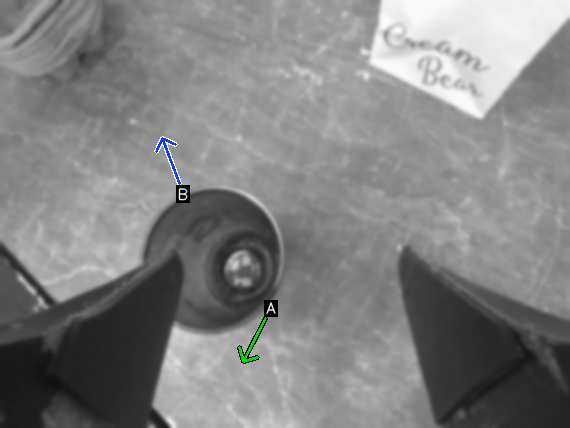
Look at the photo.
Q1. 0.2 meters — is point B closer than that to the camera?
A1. nope

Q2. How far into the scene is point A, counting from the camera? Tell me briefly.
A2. Approximately 0.306 meters.

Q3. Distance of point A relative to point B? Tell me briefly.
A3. Approximately 0.210 meters.

